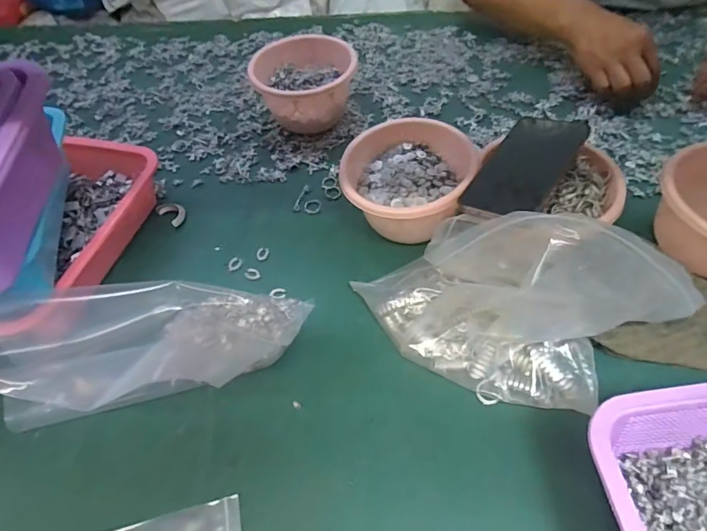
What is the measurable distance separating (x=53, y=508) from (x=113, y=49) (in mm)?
776

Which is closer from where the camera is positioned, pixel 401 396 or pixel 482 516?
pixel 482 516

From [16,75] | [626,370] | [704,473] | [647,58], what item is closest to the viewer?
[704,473]

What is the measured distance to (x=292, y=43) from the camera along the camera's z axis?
25.55 inches

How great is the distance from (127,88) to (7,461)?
1.992ft

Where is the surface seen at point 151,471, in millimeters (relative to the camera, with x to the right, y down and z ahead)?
(-186, 189, 407)

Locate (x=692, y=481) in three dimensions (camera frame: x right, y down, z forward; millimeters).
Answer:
(256, 163, 333)

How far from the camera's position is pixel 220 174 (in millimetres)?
622

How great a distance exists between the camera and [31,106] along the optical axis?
0.371m

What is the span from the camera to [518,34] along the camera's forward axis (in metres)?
0.755

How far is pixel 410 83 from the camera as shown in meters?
0.707

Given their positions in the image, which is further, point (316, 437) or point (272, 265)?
point (272, 265)

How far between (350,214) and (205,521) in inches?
14.11

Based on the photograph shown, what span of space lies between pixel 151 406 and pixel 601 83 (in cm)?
68.5

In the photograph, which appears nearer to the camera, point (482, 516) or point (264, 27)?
point (482, 516)

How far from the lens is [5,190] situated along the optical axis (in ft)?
1.148

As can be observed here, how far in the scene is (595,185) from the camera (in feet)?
1.457

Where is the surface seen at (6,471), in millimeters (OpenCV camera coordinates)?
(-314, 186, 401)

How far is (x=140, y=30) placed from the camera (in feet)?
2.858

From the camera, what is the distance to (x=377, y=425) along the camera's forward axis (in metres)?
0.411

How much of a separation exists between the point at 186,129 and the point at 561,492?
667mm

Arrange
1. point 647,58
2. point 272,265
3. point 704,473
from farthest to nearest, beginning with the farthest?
1. point 647,58
2. point 272,265
3. point 704,473

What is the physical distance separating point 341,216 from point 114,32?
66.8 centimetres
